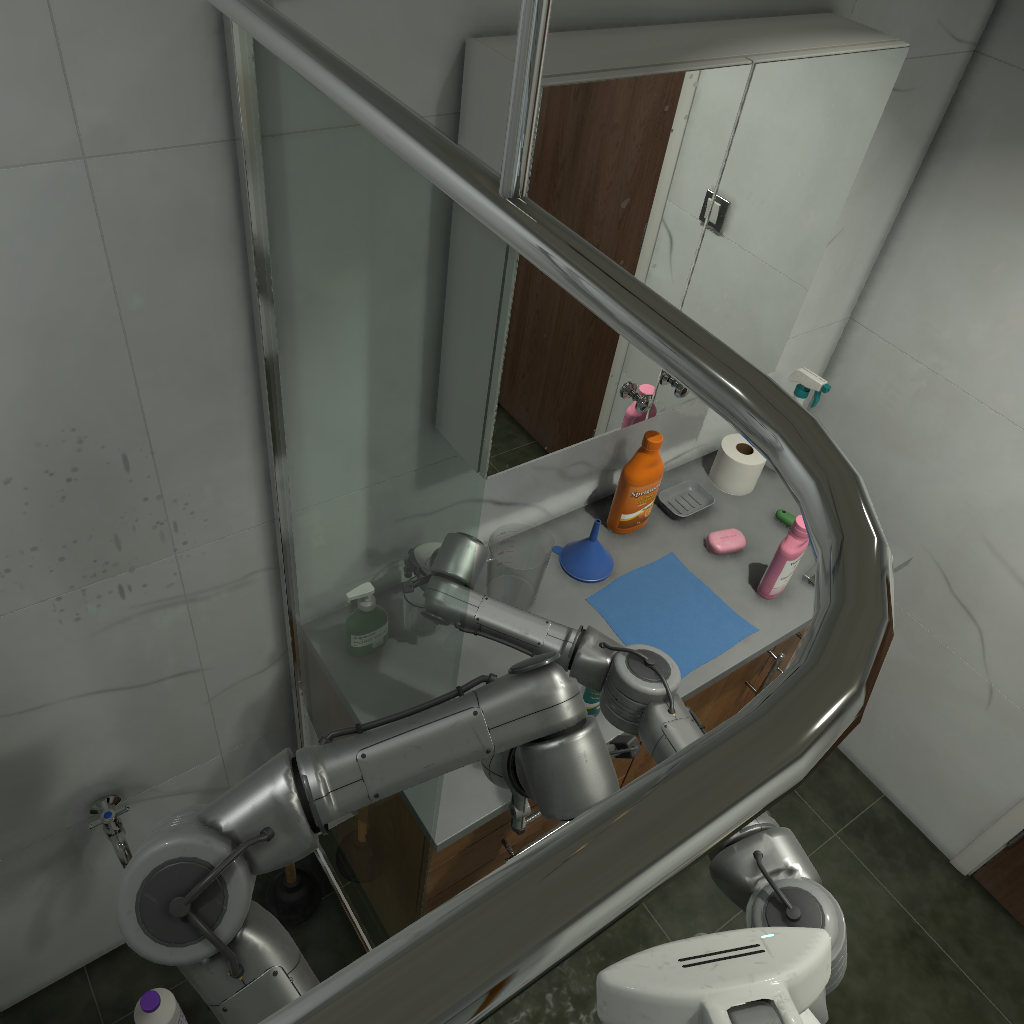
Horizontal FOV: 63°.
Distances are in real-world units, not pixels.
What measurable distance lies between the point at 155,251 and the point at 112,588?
532 mm

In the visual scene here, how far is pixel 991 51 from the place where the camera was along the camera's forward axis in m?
1.615

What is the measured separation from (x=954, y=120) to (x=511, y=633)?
4.598ft

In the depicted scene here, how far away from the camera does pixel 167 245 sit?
0.961 meters

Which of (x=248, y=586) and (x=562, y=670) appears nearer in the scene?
(x=562, y=670)

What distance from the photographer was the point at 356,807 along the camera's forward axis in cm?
70.1

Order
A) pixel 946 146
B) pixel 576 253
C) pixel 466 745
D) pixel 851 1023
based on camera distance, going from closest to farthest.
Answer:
pixel 576 253 → pixel 466 745 → pixel 946 146 → pixel 851 1023

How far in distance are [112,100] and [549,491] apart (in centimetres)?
111.2

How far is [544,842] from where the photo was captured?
0.553 feet

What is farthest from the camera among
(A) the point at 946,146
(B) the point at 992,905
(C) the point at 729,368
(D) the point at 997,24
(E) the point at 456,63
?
(B) the point at 992,905

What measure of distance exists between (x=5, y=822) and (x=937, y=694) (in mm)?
2134

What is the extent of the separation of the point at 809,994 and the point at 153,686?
1.144 metres

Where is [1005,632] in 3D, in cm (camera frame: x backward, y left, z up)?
(-199.5, -117.1, -28.6)

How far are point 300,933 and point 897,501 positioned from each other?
71.31 inches

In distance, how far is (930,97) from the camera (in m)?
1.655

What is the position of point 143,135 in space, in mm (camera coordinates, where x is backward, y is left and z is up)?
(-872, 382, 390)

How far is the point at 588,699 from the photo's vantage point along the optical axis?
1.463 meters

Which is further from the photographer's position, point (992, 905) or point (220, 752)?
point (992, 905)

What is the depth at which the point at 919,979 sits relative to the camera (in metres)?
2.127

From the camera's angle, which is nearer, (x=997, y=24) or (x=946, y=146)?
(x=997, y=24)

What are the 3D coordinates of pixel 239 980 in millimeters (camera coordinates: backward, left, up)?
(-667, 216, -371)

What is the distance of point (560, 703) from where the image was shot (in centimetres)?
73.7

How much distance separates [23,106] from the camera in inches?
31.30
